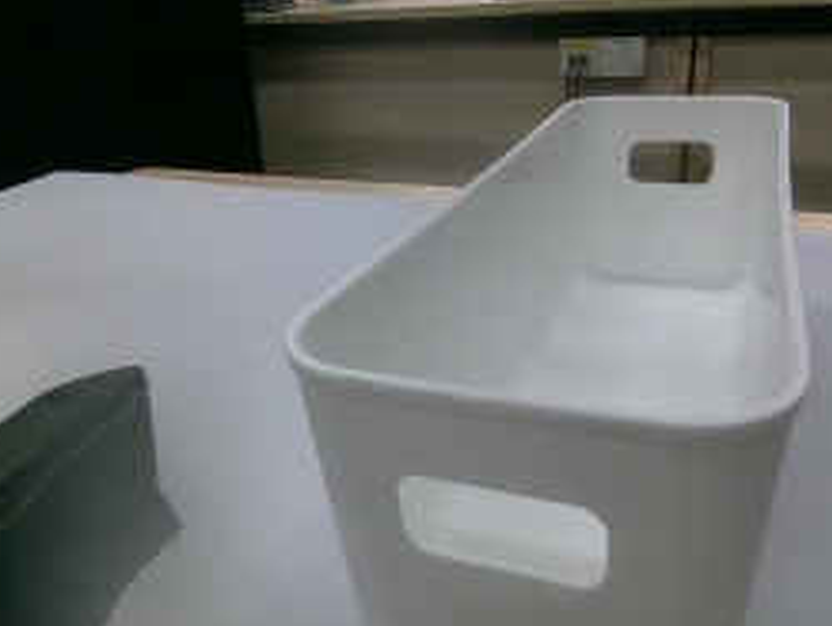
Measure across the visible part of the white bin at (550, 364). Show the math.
True size ≈ 8.6 cm
Edges: (314, 434), (790, 414)
Size in pixels = √((790 − 314)² + (434 − 414)²) = 476 px
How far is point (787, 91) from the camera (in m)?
1.380
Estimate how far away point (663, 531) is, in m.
0.123
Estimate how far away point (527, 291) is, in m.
0.309
